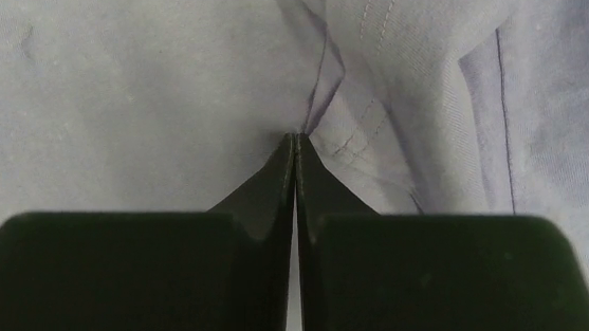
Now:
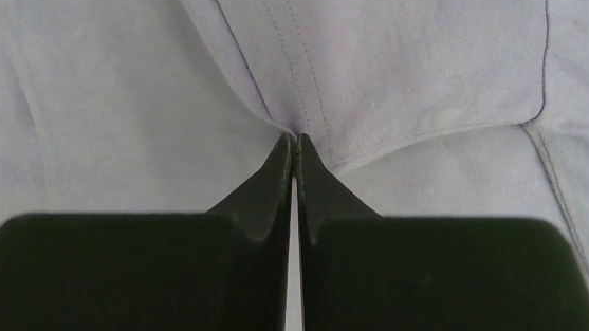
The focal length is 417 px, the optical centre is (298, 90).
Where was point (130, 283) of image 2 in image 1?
on the gripper
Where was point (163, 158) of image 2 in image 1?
out of view
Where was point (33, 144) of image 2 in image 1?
out of view
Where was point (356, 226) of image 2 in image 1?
on the gripper
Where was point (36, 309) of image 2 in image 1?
on the gripper
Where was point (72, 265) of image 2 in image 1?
on the gripper
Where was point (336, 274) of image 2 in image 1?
on the gripper
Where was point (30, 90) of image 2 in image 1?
out of view
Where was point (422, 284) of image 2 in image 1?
on the gripper
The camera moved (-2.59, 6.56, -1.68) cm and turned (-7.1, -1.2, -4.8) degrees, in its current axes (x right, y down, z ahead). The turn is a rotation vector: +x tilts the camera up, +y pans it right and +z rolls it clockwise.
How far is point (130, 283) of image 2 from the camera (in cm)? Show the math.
Same point in image 1: it moves with the camera, so can't triangulate
Estimated depth ~ 3.1 cm
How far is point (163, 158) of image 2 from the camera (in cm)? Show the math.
Same point in image 1: out of view, so can't triangulate
Estimated depth ~ 18.8 cm
